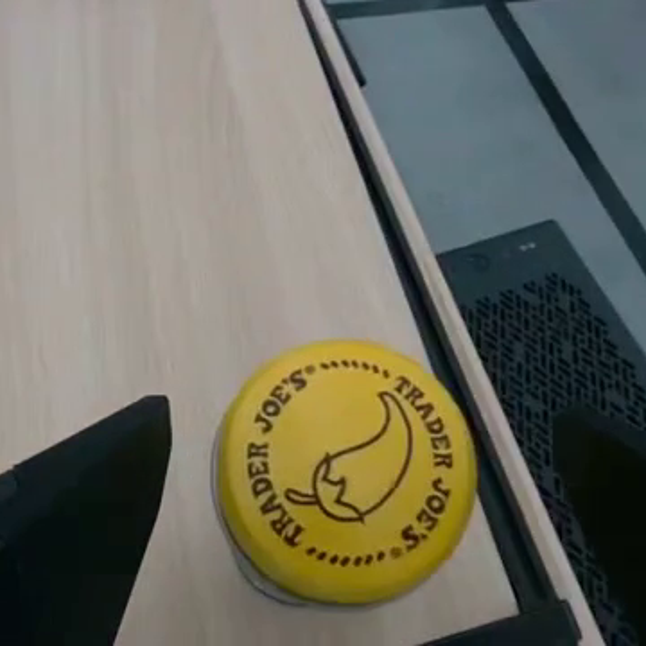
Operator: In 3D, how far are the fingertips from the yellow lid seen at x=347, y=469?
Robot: 9 millimeters
